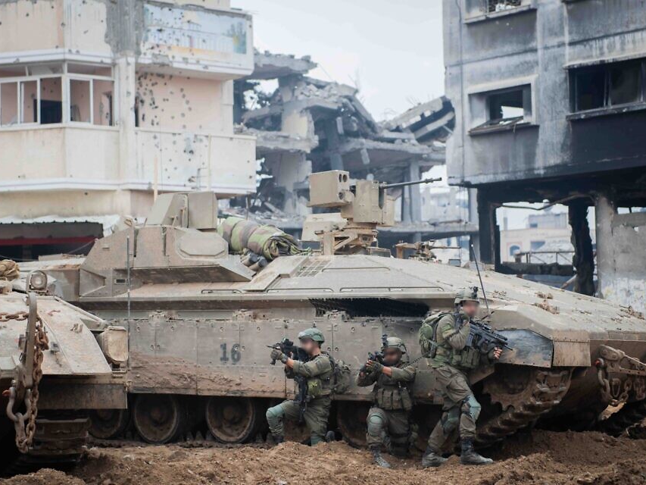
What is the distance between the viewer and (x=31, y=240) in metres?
23.9

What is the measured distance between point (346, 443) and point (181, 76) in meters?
14.2

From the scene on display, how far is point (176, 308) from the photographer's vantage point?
45.7 ft

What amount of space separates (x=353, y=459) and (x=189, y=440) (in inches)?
120

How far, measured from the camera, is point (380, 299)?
12.6 m

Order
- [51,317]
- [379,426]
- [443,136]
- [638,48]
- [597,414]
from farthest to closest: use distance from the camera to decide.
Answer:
[443,136]
[638,48]
[597,414]
[379,426]
[51,317]

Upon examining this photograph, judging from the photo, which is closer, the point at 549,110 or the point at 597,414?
the point at 597,414

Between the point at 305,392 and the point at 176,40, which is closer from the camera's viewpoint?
the point at 305,392

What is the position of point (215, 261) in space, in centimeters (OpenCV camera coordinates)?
(-136, 24, 1400)

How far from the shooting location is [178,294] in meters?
13.9

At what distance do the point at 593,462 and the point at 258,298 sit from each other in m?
4.39

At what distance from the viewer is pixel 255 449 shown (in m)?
12.0

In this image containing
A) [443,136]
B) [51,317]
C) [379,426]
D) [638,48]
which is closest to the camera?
[51,317]

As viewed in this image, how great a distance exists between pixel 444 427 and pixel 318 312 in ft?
7.46

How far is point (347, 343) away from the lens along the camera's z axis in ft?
41.1

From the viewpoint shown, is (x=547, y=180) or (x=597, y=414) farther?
(x=547, y=180)

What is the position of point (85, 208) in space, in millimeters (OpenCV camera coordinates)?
(-5050, -732, 23422)

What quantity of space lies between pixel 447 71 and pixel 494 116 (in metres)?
1.41

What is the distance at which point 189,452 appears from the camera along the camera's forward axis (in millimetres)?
11963

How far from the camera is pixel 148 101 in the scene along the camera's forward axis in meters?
24.5

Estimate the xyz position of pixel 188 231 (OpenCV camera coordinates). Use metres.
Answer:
(-1.76, -0.14, 14.43)

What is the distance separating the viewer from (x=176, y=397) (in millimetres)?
13769

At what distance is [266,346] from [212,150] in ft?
40.2
